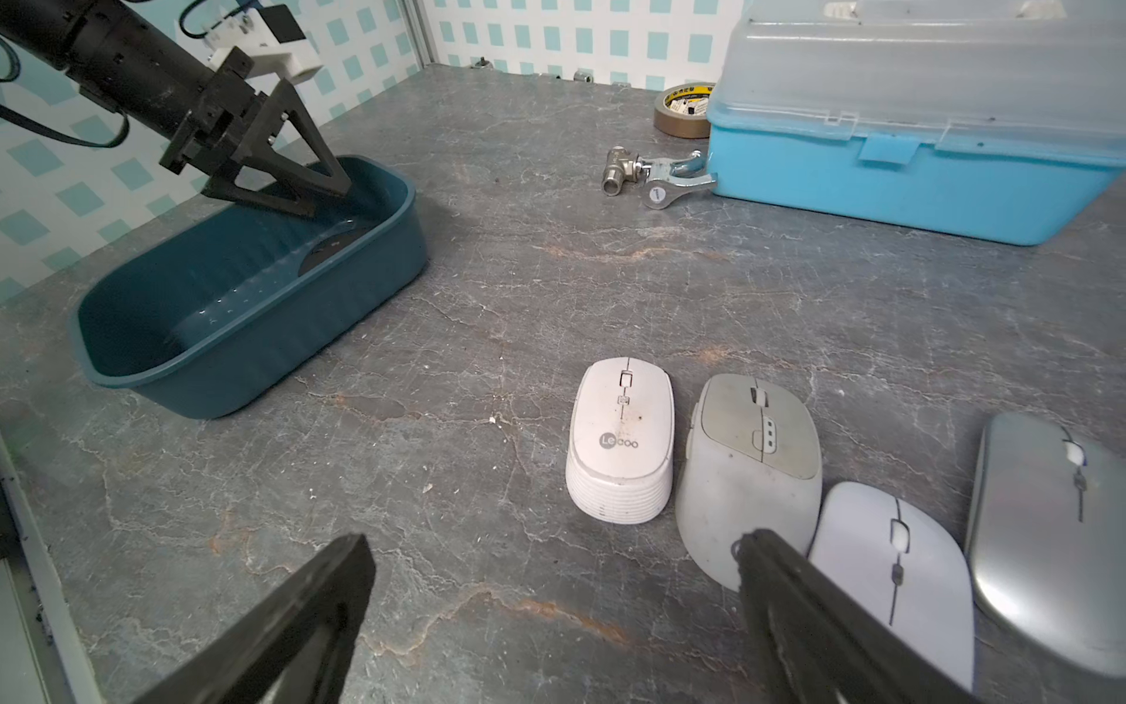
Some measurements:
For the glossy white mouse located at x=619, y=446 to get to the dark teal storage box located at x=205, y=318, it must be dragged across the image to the left.
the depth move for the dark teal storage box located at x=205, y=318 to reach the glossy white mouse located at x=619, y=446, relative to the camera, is closer
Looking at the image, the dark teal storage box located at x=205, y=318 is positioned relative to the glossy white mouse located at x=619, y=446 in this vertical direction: up.
